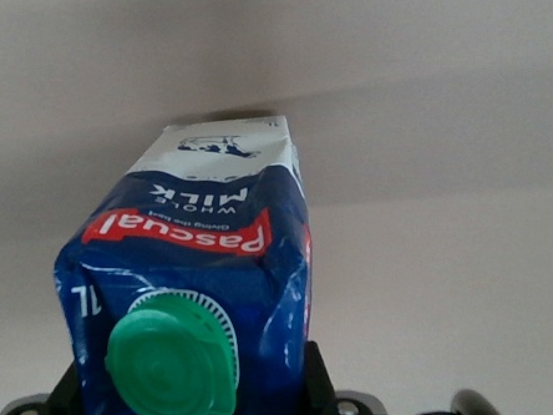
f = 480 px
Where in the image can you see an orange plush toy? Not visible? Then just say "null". null
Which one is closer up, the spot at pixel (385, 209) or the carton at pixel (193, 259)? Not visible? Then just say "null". The carton at pixel (193, 259).
